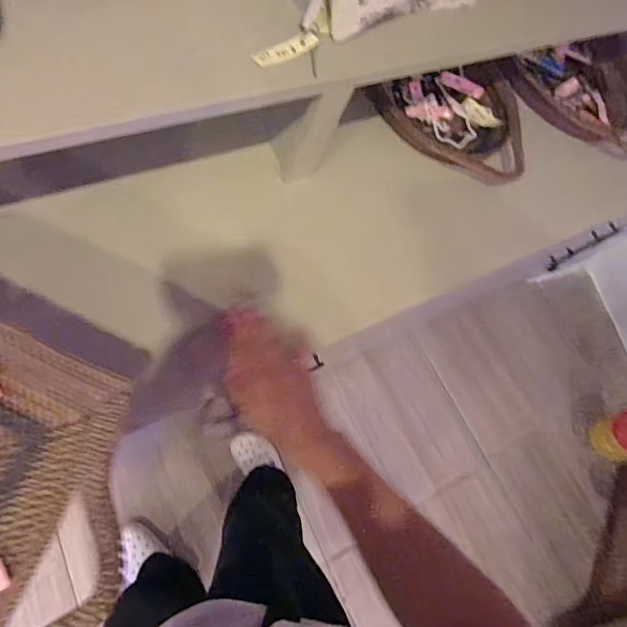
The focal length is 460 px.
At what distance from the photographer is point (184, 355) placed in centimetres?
50.4

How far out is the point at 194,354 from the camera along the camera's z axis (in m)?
0.506

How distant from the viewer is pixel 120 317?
0.503 meters

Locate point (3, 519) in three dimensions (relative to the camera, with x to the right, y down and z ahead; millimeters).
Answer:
(-199, 129, 291)

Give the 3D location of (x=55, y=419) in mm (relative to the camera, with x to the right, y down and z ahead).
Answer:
(-182, 72, 315)

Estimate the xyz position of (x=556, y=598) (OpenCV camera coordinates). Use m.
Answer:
(0.727, 0.857, 1.651)

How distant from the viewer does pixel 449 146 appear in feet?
2.379

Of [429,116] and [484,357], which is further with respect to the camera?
[484,357]

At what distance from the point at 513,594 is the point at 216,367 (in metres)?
1.523

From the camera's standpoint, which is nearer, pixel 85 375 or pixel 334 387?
pixel 85 375

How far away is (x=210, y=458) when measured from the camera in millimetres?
1369

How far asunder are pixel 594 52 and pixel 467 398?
112.8cm

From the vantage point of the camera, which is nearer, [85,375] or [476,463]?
[85,375]

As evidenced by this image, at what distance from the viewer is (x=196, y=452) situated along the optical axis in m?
1.361

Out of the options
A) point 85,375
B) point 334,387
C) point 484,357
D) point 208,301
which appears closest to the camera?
point 85,375

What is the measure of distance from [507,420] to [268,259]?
1.454 meters

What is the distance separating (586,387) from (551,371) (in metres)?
0.141

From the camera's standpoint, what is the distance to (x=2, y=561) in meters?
0.286

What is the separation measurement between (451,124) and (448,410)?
3.752 feet

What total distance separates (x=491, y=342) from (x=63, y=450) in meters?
1.725

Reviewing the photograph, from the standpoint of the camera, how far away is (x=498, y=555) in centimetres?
161.9

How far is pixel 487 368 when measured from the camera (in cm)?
180.6

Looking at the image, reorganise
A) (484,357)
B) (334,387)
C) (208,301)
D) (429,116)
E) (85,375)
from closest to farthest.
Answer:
(85,375) → (208,301) → (429,116) → (334,387) → (484,357)
